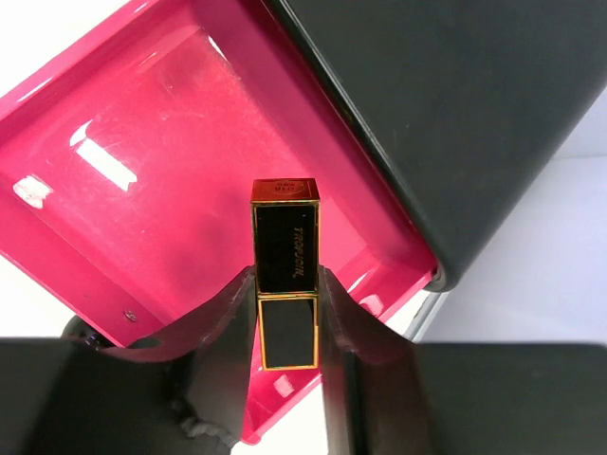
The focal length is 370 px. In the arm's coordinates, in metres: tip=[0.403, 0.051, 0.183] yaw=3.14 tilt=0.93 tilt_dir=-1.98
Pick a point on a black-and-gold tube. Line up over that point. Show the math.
Black-and-gold tube: pixel (286, 275)
Going straight down, the gripper lands at: (288, 274)
Error right in the picture ≈ -0.009 m
Error up in the picture ≈ 0.004 m
Picture right, in the arm's axes = (cos(yaw), sin(yaw)) = (cos(3.14), sin(3.14)) = (-1.000, 0.002)
Picture up, in the arm's axes = (-sin(yaw), cos(yaw)) = (-0.002, -1.000)
Move = error right * picture right + error up * picture up = -0.009 * (-1.000, 0.002) + 0.004 * (-0.002, -1.000) = (0.009, -0.004) m
New position = tip + move = (0.403, 0.051) + (0.009, -0.004) = (0.412, 0.047) m
Distance to move = sqrt(0.009^2 + (-0.004)^2) = 0.010 m
Already lined up (within 0.02 m)? 0.010 < 0.02, so yes
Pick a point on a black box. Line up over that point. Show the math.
Black box: pixel (455, 114)
Going straight down, the gripper lands at: (288, 274)
Error right in the picture ≈ 0.066 m
Error up in the picture ≈ 0.067 m
Picture right, in the arm's axes = (cos(yaw), sin(yaw)) = (cos(3.14), sin(3.14)) = (-1.000, 0.002)
Picture up, in the arm's axes = (-sin(yaw), cos(yaw)) = (-0.002, -1.000)
Move = error right * picture right + error up * picture up = 0.066 * (-1.000, 0.002) + 0.067 * (-0.002, -1.000) = (-0.066, -0.067) m
New position = tip + move = (0.403, 0.051) + (-0.066, -0.067) = (0.337, -0.016) m
Distance to move = sqrt((-0.066)^2 + (-0.067)^2) = 0.094 m
Already lined up (within 0.02 m)? 0.094 >= 0.02, so no
